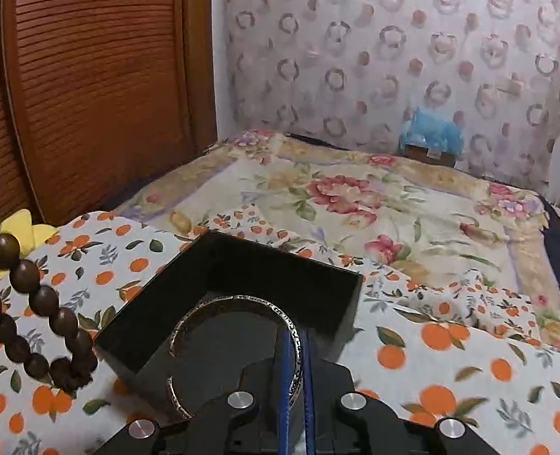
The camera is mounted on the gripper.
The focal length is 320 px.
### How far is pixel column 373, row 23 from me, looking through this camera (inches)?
It's about 60.3 in away.

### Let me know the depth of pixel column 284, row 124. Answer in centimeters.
Around 211.4 cm.

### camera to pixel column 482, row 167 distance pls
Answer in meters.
Approximately 1.635 m.

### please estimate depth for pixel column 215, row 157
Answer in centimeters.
About 120.8 cm from the camera.

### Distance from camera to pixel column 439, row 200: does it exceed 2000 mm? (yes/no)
no

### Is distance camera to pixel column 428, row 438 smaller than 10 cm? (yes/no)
yes

